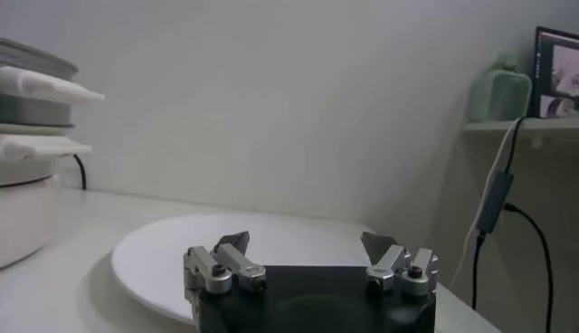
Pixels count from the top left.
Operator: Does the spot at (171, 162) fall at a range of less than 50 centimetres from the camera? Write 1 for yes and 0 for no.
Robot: 0
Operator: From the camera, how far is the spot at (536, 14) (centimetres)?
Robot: 79.2
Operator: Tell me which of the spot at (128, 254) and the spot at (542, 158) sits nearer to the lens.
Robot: spot at (128, 254)
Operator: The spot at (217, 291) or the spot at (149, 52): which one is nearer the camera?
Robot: spot at (217, 291)
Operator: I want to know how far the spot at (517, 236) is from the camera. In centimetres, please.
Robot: 87.2
